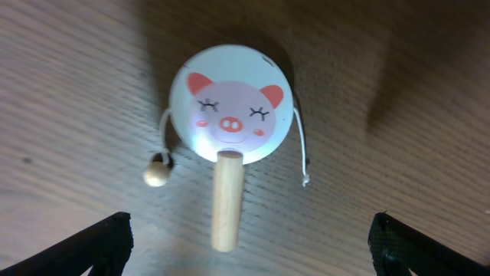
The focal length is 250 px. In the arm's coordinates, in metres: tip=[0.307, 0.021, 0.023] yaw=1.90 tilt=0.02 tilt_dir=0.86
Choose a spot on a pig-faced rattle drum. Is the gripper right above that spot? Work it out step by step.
Pig-faced rattle drum: pixel (232, 110)
Going straight down, the gripper lands at: (244, 186)
Offset right in the picture ≈ -0.006 m
Offset up in the picture ≈ 0.038 m
Picture right, in the arm's axes = (cos(yaw), sin(yaw)) = (cos(1.90), sin(1.90)) = (-0.323, 0.946)
Picture up, in the arm's axes = (-sin(yaw), cos(yaw)) = (-0.946, -0.323)
Move = offset right * picture right + offset up * picture up = -0.006 * (-0.323, 0.946) + 0.038 * (-0.946, -0.323) = (-0.034, -0.018) m
Target = tip + move = (0.307, 0.021) + (-0.034, -0.018) = (0.273, 0.003) m
Distance to move = sqrt((-0.034)^2 + (-0.018)^2) = 0.038 m
Lined up (within 0.02 m)? 0.038 >= 0.02, so no
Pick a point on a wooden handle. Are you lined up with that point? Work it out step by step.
Wooden handle: pixel (228, 169)
Going straight down, the gripper lands at: (244, 186)
Offset right in the picture ≈ -0.008 m
Offset up in the picture ≈ 0.011 m
Picture right, in the arm's axes = (cos(yaw), sin(yaw)) = (cos(1.90), sin(1.90)) = (-0.323, 0.946)
Picture up, in the arm's axes = (-sin(yaw), cos(yaw)) = (-0.946, -0.323)
Move = offset right * picture right + offset up * picture up = -0.008 * (-0.323, 0.946) + 0.011 * (-0.946, -0.323) = (-0.008, -0.011) m
Target = tip + move = (0.307, 0.021) + (-0.008, -0.011) = (0.299, 0.010) m
Distance to move = sqrt((-0.008)^2 + (-0.011)^2) = 0.014 m
Lined up (within 0.02 m)? 0.014 < 0.02, so yes
